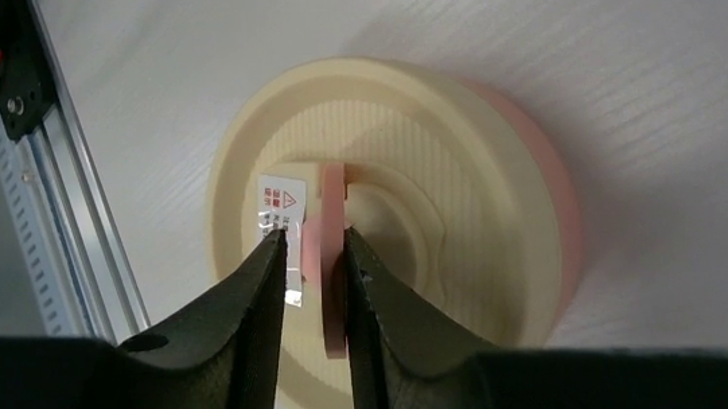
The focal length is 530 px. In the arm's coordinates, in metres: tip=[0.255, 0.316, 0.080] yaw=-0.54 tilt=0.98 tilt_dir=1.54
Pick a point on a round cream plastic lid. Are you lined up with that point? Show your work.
Round cream plastic lid: pixel (451, 199)
Where the gripper would land if lowered vertically: (313, 238)
Gap right in the picture: about 0.038 m
Gap up in the picture: about 0.014 m
Picture right, in the arm's axes = (cos(yaw), sin(yaw)) = (cos(-0.54), sin(-0.54)) = (0.858, -0.514)
Picture up, in the arm's axes = (-sin(yaw), cos(yaw)) = (0.514, 0.858)
Move = gap right * picture right + gap up * picture up = 0.038 * (0.858, -0.514) + 0.014 * (0.514, 0.858) = (0.040, -0.008) m
Target = tip + move = (0.255, 0.316) + (0.040, -0.008) = (0.295, 0.308) m
Length of the move = sqrt(0.040^2 + (-0.008)^2) = 0.041 m
Lined up (within 0.02 m)? 0.041 >= 0.02, so no
